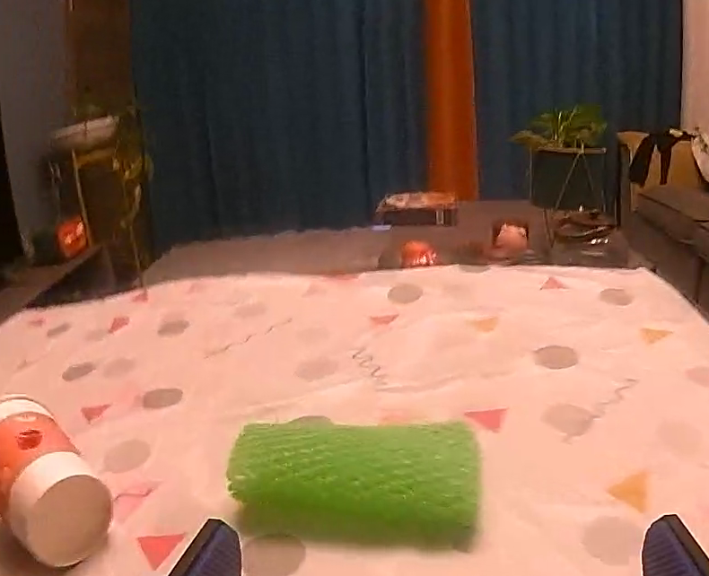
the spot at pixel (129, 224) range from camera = 2.3 m.
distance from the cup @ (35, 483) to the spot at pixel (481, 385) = 0.3 m.
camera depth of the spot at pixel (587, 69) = 2.9 m.
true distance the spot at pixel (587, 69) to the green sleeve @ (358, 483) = 3.2 m.
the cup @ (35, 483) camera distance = 0.2 m.
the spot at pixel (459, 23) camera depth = 2.9 m.
